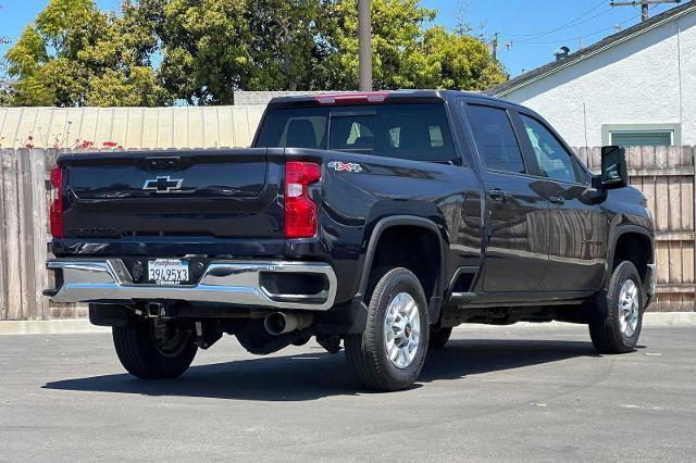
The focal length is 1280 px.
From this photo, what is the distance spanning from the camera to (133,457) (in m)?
6.14

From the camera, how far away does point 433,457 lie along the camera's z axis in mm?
6168

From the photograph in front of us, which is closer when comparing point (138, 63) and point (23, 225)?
point (23, 225)

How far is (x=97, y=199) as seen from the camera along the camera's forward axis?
8422 millimetres

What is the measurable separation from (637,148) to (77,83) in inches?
1650

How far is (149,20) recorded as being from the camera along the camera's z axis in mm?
55188

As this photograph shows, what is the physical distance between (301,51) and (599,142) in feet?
101

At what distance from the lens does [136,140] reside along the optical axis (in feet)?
89.1

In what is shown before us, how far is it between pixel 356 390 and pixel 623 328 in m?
3.54

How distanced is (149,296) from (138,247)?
33 centimetres

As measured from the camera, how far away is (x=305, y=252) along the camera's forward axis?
7738 millimetres

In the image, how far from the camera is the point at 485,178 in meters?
9.46

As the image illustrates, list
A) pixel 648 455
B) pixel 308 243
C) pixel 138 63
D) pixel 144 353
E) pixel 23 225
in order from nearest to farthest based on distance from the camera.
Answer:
pixel 648 455
pixel 308 243
pixel 144 353
pixel 23 225
pixel 138 63

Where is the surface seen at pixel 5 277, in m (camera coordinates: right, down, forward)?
(-4.10, 0.55, 15.30)

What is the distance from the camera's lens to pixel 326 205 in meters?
7.84

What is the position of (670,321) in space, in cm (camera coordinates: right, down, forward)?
(405, 113, 1603)

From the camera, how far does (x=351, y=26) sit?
51.6 m

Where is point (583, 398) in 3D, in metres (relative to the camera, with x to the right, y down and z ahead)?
(1.55, 1.10, 8.38)

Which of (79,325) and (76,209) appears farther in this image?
(79,325)

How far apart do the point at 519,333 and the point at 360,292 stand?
22.7ft

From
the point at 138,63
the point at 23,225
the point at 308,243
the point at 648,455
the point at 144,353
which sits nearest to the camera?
the point at 648,455

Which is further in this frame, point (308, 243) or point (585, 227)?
point (585, 227)

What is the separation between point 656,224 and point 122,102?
3909 centimetres
